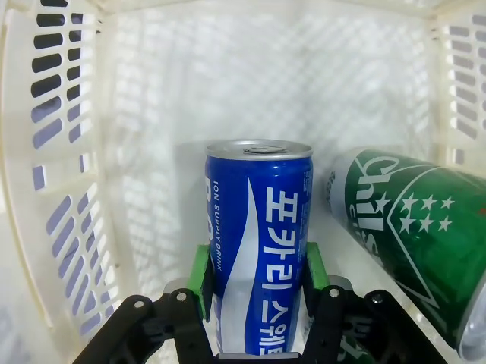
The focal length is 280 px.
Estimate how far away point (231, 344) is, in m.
0.129
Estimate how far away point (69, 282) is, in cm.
11.3
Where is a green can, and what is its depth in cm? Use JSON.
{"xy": [414, 227], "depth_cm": 7.5}
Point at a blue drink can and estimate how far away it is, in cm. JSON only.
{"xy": [258, 219], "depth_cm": 11.0}
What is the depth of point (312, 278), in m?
0.115
